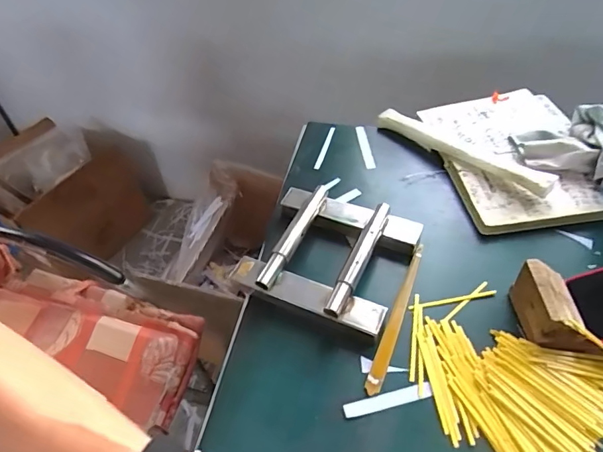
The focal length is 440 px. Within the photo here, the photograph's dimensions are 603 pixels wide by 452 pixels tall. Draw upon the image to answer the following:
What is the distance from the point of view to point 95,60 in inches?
59.16

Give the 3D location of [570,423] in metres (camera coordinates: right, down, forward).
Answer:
(0.262, 0.193, 0.431)

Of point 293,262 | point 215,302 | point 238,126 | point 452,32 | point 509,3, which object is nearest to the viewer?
point 293,262

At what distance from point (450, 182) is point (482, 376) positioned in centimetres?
30.7

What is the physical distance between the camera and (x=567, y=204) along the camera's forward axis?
23.81 inches

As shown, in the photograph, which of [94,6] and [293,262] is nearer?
[293,262]

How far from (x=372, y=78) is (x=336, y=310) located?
43.69 inches

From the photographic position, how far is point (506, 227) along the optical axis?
59.9 cm

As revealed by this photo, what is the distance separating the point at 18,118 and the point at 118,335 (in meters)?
1.139

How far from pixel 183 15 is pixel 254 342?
4.497 feet

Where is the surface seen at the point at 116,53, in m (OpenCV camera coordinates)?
(-0.623, -0.582, 1.494)

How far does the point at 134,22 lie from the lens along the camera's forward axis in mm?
1459

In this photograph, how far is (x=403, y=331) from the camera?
51.6 centimetres

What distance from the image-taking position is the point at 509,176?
0.620 meters

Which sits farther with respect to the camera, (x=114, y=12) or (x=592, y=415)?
(x=114, y=12)

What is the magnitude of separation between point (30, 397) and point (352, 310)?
0.336m

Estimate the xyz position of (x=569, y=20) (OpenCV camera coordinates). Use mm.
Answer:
(637, -487, 1052)

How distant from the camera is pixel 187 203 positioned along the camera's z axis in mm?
1626

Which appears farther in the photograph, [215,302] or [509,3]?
[509,3]

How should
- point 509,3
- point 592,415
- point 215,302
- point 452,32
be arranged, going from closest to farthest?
1. point 592,415
2. point 215,302
3. point 509,3
4. point 452,32

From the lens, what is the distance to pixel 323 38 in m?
1.354

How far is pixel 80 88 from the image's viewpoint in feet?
5.005

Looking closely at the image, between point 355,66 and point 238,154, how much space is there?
46.7 centimetres
